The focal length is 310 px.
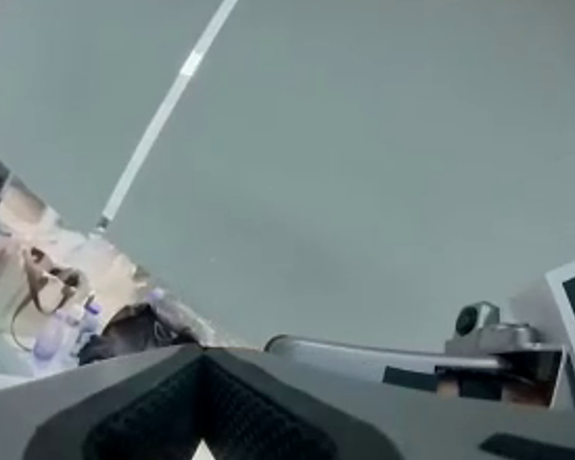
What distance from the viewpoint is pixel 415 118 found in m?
0.830

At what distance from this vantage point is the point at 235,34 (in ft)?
2.933

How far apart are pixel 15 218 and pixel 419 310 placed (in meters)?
1.754

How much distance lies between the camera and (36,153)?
3.098ft

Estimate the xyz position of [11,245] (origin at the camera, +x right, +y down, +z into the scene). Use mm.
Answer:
(-834, 74, 736)

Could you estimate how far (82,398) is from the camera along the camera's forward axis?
0.072 meters

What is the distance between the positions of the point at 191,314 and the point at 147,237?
30.1 centimetres

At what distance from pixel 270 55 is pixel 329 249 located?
23.39 inches

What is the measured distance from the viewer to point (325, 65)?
0.861 m

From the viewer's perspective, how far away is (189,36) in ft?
2.980

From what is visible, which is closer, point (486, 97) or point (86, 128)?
point (486, 97)

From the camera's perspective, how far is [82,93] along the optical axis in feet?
3.081

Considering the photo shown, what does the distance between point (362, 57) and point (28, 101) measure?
1323 mm

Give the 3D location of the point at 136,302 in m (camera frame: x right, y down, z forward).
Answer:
(-0.488, 0.254, 0.967)

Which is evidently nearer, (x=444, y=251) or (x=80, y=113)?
(x=444, y=251)

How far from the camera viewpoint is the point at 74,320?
77.9 cm

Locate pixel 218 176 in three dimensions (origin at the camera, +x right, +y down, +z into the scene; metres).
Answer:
(-0.191, -0.151, 0.870)

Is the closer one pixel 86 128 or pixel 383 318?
pixel 383 318

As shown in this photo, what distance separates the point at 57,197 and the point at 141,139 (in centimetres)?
39.6

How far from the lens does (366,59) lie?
2.789ft

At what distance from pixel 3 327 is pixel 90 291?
0.997 feet
